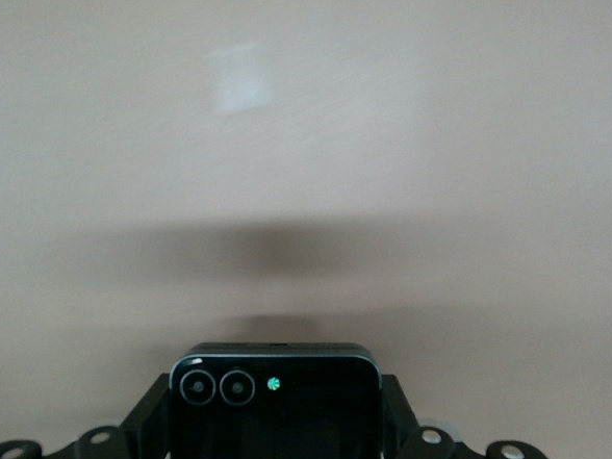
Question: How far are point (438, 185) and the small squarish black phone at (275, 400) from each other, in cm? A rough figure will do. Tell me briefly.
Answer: Around 14 centimetres.

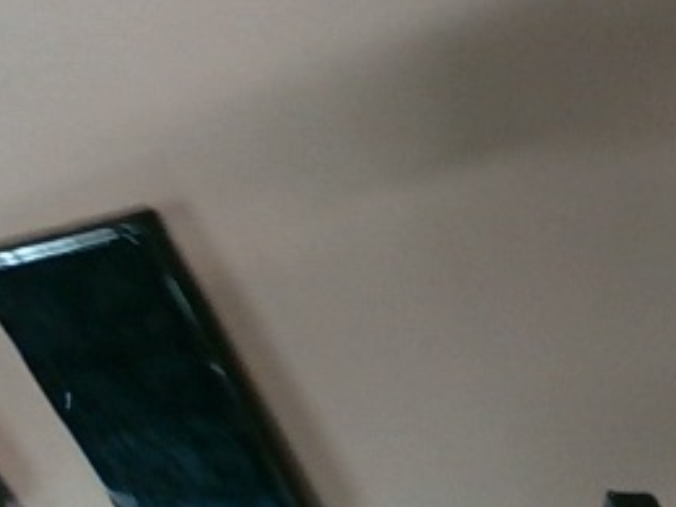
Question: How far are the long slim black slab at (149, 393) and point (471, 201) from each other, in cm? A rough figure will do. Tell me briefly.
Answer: Around 13 centimetres.

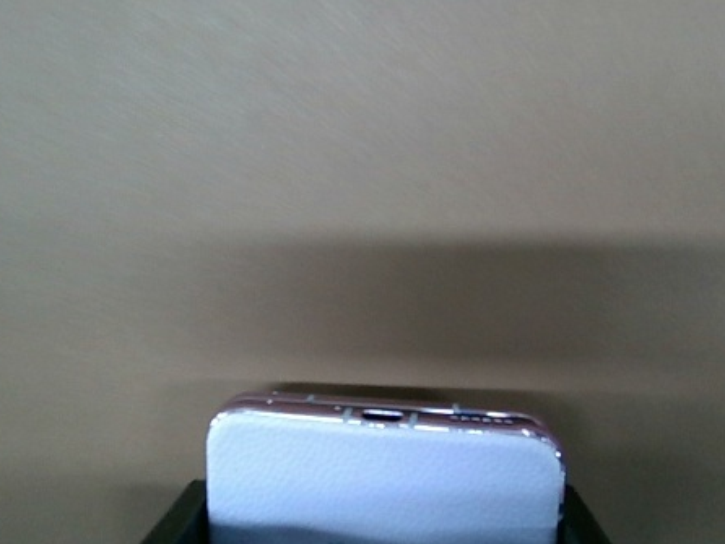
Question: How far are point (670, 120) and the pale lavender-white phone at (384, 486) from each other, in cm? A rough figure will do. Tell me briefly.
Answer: Around 10 centimetres.

